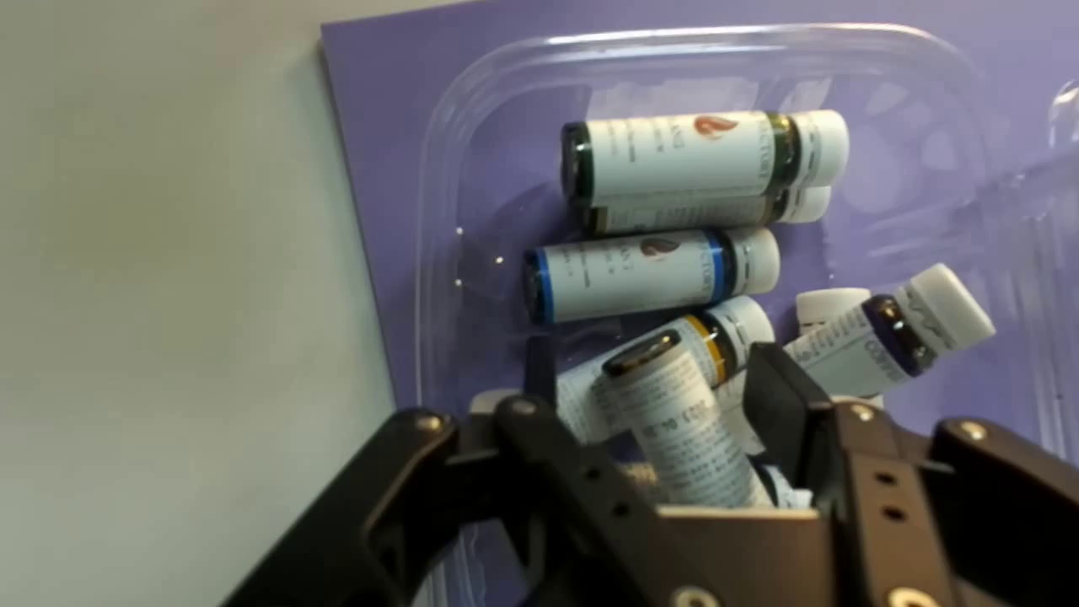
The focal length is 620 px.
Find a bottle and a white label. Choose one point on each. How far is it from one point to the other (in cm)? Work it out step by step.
Bottle: at (612, 276), depth ≈ 17.9 cm
White label: at (691, 150), depth ≈ 16.7 cm
Offset across the image ≈ 3.9 cm
Depth offset = 17.9 - 16.7 = 1.2 cm
Straight-line distance = √(offset across the image² + depth offset²) = √(3.9² + 1.2²) = 4.1 cm
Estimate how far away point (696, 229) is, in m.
0.19
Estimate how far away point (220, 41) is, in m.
0.20
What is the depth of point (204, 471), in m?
0.19
